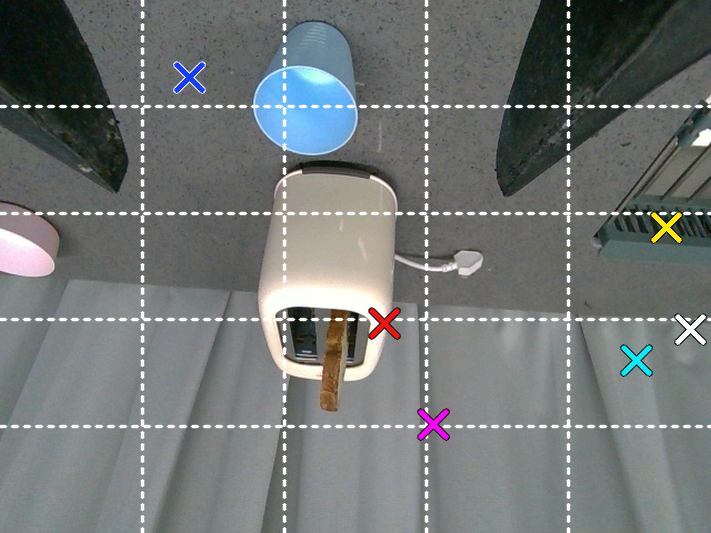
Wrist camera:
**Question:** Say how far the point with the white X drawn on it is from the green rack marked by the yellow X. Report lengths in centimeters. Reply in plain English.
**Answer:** Close to 26.1 cm.

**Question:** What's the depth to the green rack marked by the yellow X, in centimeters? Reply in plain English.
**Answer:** About 58.5 cm.

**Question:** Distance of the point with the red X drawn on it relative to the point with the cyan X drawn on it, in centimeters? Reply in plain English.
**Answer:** My estimate is 49.6 cm.

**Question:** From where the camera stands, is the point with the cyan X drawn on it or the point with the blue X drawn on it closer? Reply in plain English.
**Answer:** Pretty sure it's the point with the blue X drawn on it.

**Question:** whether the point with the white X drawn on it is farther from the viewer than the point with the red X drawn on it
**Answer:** Yes

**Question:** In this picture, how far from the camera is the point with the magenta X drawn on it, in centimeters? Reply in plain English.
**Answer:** Estimated at 62.8 cm.

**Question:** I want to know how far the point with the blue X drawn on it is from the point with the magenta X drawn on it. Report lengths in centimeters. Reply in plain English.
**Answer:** About 53.0 cm.

